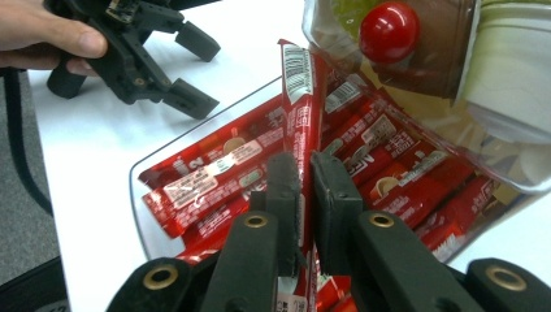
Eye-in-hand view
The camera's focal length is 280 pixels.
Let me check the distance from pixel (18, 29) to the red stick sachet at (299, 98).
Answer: 19.3 cm.
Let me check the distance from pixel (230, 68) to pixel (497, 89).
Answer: 25.0 cm.
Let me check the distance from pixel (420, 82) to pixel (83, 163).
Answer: 23.3 cm.
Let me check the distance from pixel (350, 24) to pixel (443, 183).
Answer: 8.6 cm.
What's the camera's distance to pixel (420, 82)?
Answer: 10.0 cm.
